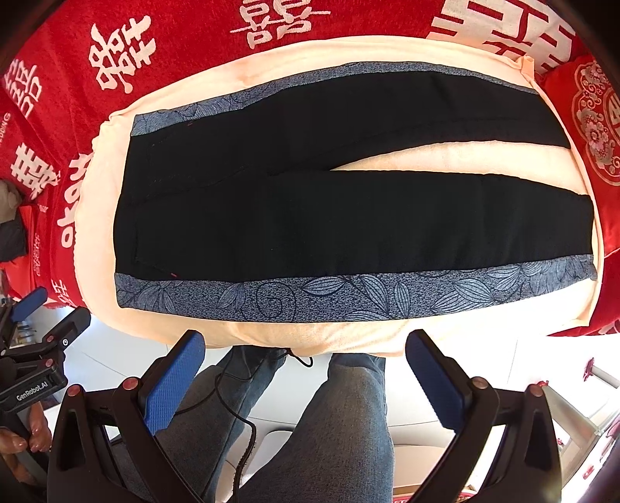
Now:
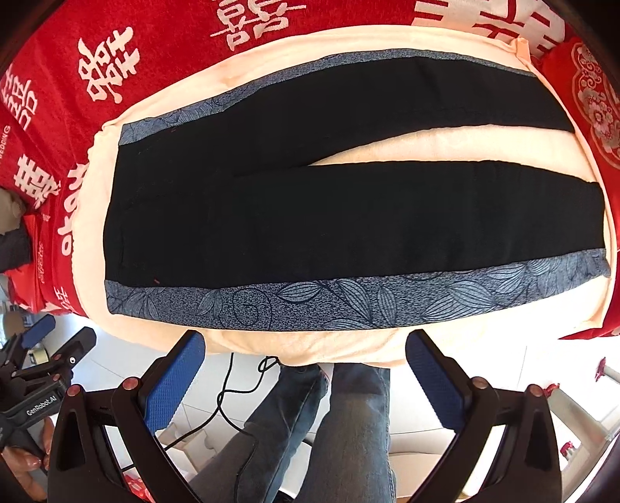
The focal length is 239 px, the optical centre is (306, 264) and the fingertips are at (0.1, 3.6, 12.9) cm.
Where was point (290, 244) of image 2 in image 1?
[316, 242]
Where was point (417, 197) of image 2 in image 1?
[431, 204]
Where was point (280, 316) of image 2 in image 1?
[304, 308]
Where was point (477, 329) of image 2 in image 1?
[476, 321]
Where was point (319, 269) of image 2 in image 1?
[343, 265]
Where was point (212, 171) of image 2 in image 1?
[233, 168]
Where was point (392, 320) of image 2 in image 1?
[406, 312]
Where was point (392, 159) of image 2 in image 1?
[409, 168]
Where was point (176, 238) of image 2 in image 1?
[196, 233]
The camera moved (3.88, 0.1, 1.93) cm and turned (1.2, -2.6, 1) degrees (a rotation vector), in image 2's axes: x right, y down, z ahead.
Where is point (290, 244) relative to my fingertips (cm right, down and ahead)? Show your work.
Match in image 1: (316, 242)
Lens distortion: small
Without the rotation = (316, 242) rotated by (-1.2, 2.6, -1) degrees = (327, 247)
Disparity in x = 327 - 290 = 37 px
Pixels from centre = 327 - 306 = 21 px
Depth = (focal length * move right - pixels from centre * move ahead) / disparity = (239 * 3.88 - 21 * 1.93) / 37 = (927.32 - 40.53) / 37 = 886.79 / 37 = 24.0 cm
Right of the camera = (x - centre x) * depth / focal length = (290 - 306) * 24.0 / 239 = -1.6 cm
Down from the camera = (y - centre y) * depth / focal length = (244 - 264) * 24.0 / 239 = -2.0 cm
Offset = (right, down, depth) - fingertips = (-1.6, -2.0, 24.0) - (0.1, 3.6, 12.9) = (-1.7, -5.6, 11.1) cm
Between the fingers? no
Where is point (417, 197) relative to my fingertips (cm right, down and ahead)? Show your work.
Match in image 1: (431, 204)
Lens distortion: too large to triangulate
Estimated depth: about 20.8 cm
Right of the camera: about 10.8 cm
Down from the camera: about -6.5 cm
Offset = (right, down, depth) - fingertips = (10.8, -6.5, 20.8) - (0.1, 3.6, 12.9) = (10.7, -10.1, 7.9) cm
Between the fingers? no
